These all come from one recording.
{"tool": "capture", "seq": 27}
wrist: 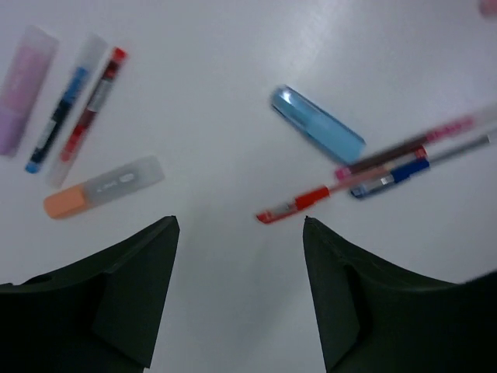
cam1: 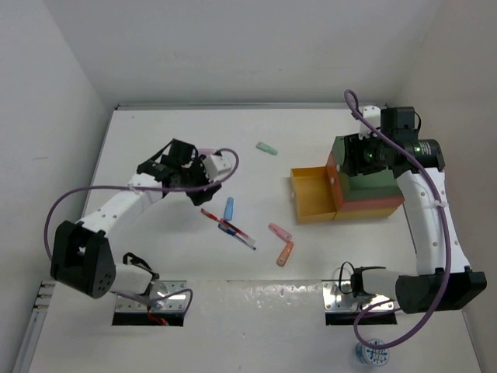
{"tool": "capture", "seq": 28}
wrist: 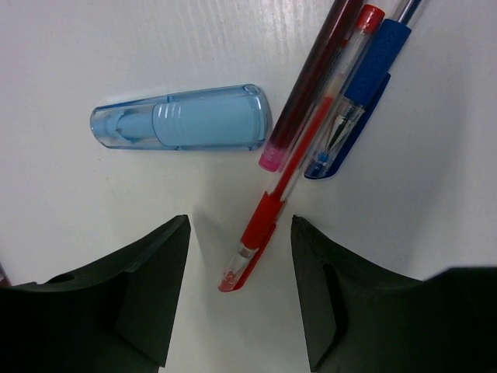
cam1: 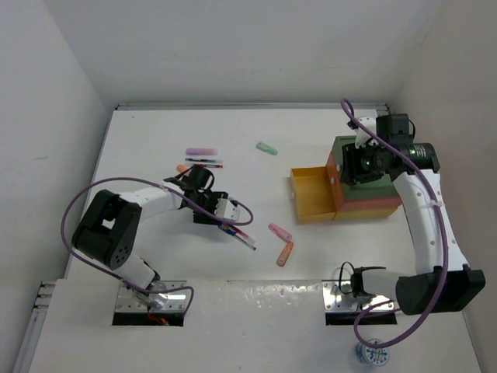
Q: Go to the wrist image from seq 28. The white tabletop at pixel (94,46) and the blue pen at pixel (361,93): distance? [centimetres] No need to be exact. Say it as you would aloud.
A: twelve centimetres
